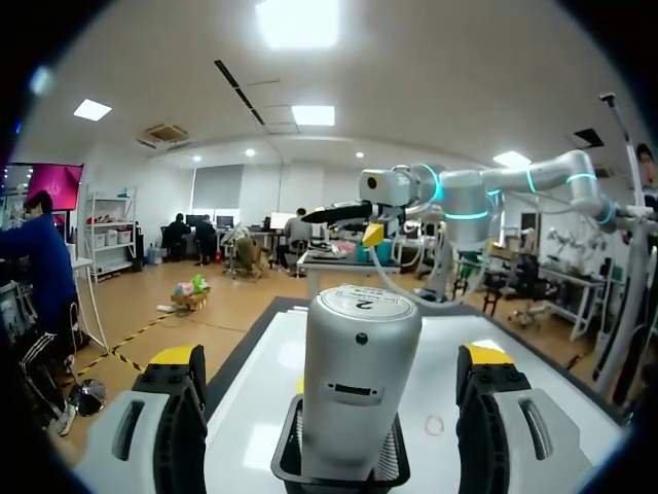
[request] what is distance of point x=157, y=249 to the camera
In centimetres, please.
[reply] It's about 371.3 cm away.
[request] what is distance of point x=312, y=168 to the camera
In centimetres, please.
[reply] It's about 466.5 cm away.
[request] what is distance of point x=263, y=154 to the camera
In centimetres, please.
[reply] It's about 427.3 cm away.
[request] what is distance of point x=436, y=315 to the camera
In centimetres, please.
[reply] It's about 56.3 cm away.
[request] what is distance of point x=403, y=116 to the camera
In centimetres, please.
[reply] It's about 256.2 cm away.
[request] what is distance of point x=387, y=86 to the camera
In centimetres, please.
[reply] It's about 188.6 cm away.
